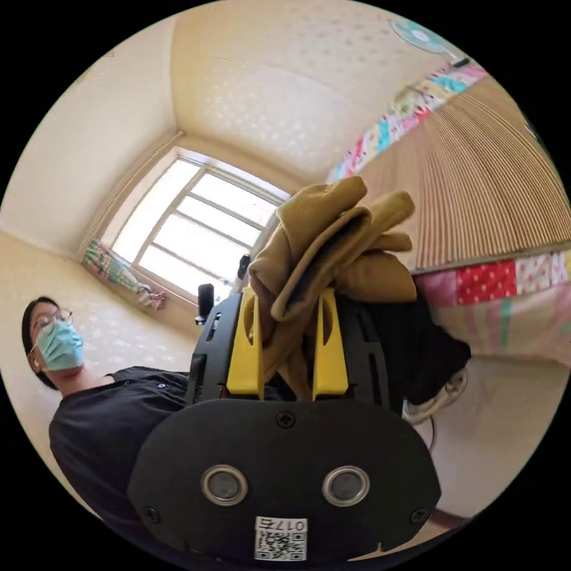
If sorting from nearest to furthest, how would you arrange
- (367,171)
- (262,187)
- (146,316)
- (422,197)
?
(422,197)
(367,171)
(146,316)
(262,187)

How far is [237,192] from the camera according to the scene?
2404mm

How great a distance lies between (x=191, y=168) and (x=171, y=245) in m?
1.43

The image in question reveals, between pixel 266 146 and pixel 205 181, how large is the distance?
1157 millimetres

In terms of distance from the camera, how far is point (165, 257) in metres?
2.08

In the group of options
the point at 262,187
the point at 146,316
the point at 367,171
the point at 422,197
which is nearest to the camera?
the point at 422,197

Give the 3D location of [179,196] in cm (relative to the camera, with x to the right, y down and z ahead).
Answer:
(-170.4, -154.0, 210.8)

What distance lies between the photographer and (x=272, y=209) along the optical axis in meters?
2.55

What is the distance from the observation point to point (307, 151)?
1751 millimetres

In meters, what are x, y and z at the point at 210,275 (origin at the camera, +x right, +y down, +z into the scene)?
(-1.093, -0.256, 2.282)

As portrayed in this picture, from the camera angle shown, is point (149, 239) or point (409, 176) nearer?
point (409, 176)

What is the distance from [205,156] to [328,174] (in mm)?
1947

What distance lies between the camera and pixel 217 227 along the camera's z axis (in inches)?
91.80

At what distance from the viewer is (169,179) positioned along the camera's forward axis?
6.694 ft

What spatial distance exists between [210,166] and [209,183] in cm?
30.7

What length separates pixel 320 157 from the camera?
5.756 ft

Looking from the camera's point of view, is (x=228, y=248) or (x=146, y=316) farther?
(x=228, y=248)

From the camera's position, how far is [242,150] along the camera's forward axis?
6.683ft

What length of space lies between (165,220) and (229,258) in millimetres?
1239

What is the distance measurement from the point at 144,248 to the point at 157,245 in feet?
0.74

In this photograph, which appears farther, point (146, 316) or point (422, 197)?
point (146, 316)

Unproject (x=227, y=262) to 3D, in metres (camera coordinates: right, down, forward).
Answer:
(-0.857, -0.453, 2.363)

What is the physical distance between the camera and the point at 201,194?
2240mm
